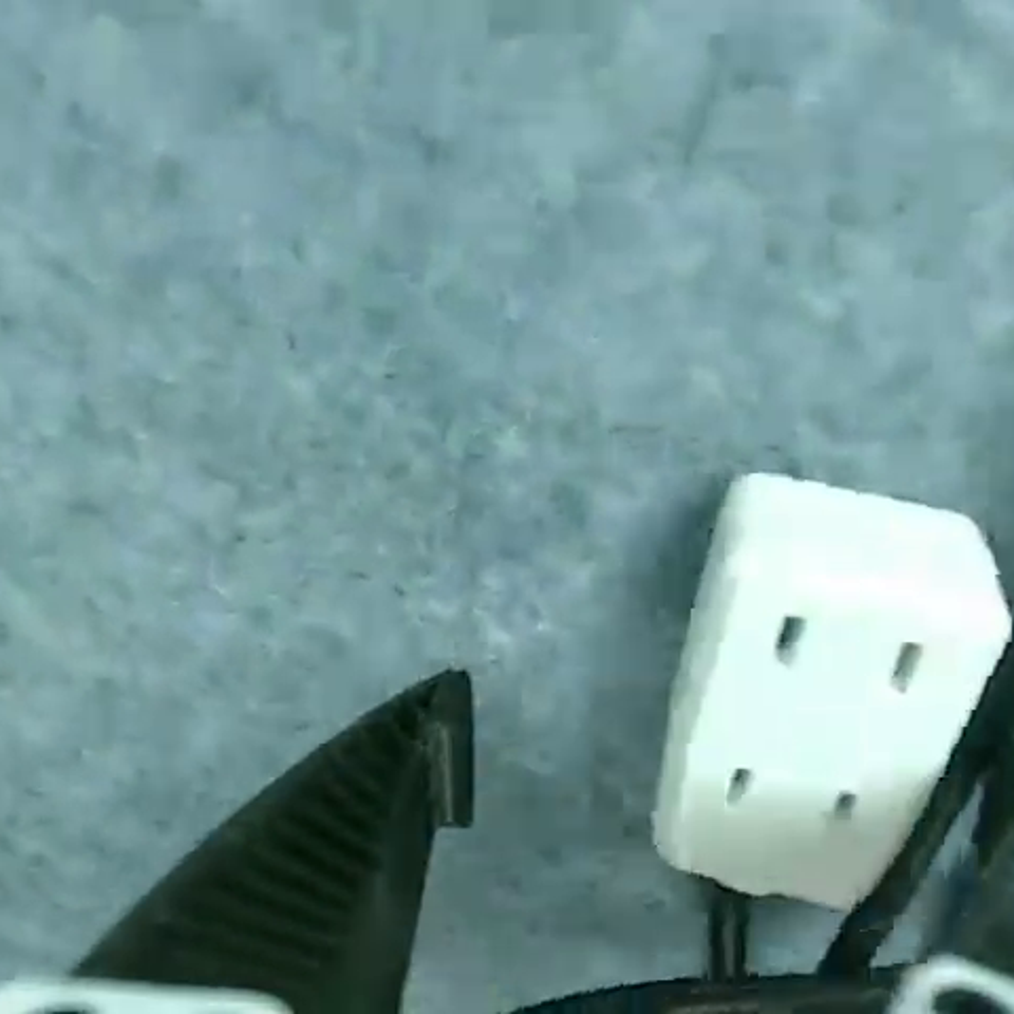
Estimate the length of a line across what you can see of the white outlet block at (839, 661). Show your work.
Actual size ≈ 4.8 cm
Edge pixels: (778, 894), (883, 496)
Size in pixels = √((883 − 778)² + (894 − 496)²) = 412 px
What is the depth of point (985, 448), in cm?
10.4
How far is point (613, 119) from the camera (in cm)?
9.9
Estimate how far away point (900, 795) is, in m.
0.10
